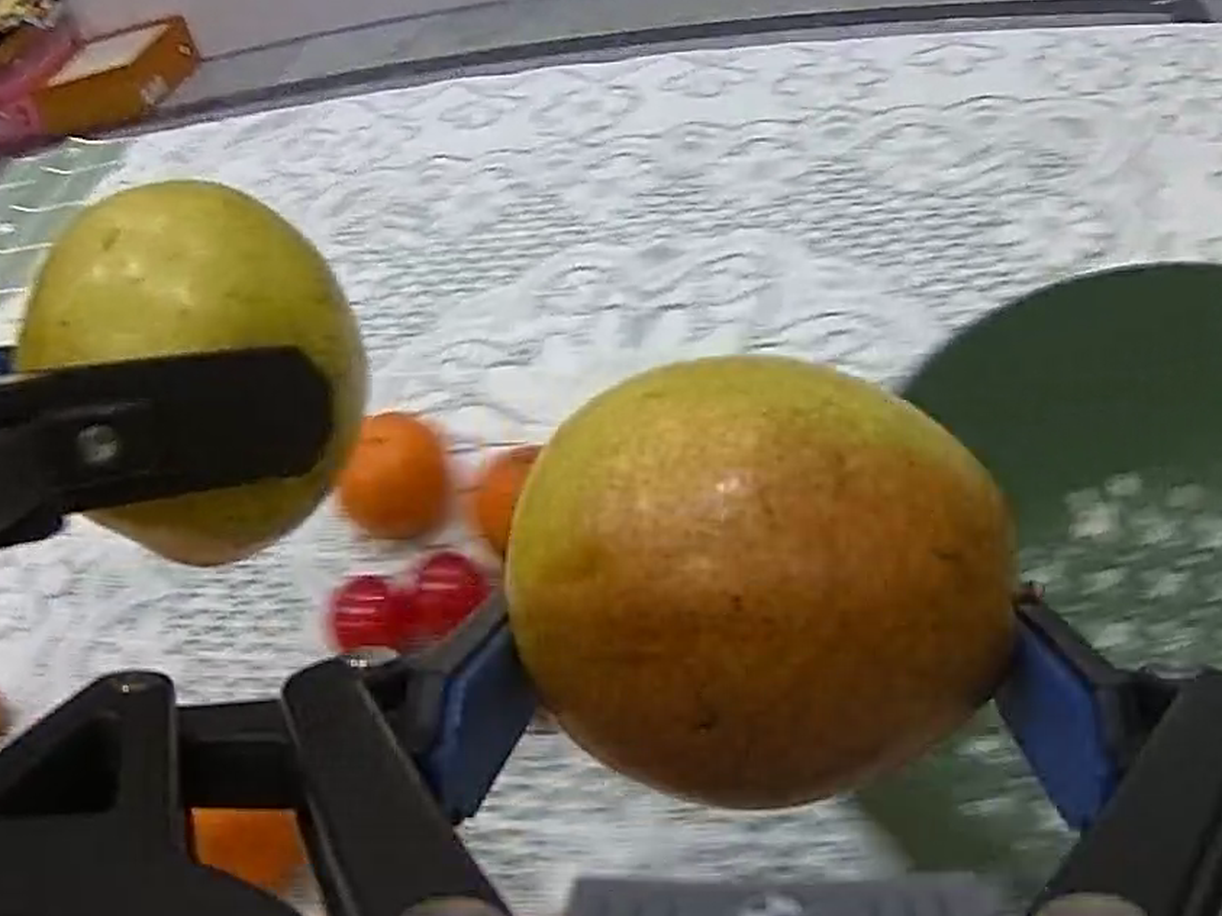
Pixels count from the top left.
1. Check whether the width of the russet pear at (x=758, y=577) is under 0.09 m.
yes
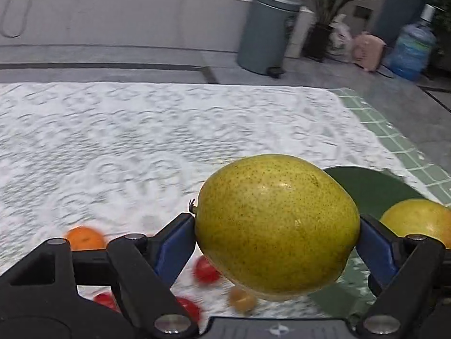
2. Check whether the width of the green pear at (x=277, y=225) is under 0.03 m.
no
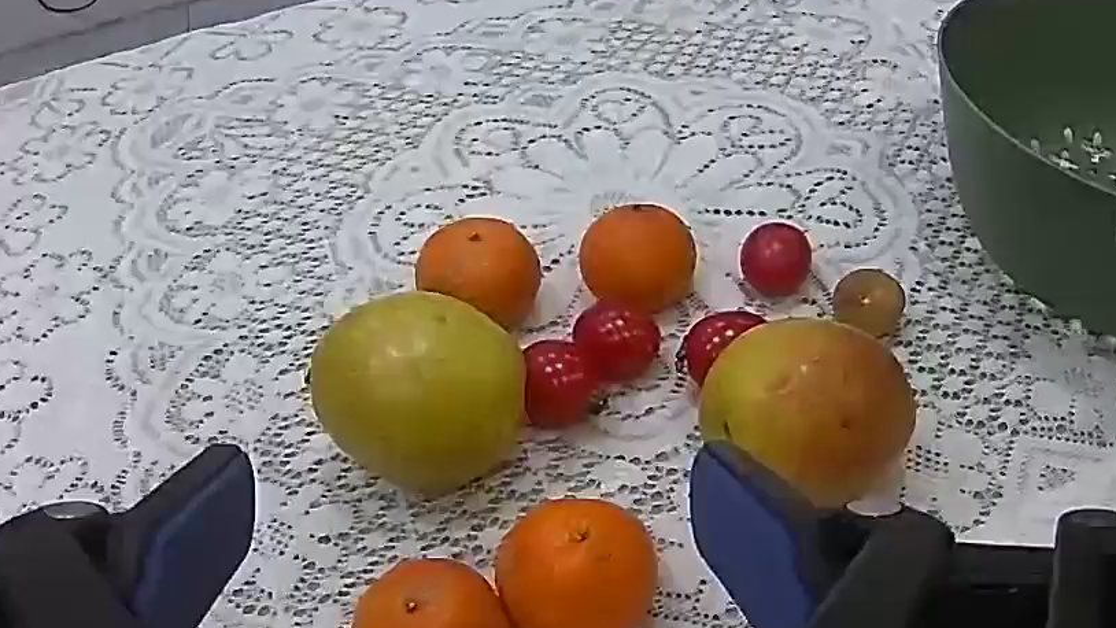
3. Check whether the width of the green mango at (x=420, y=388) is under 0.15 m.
yes
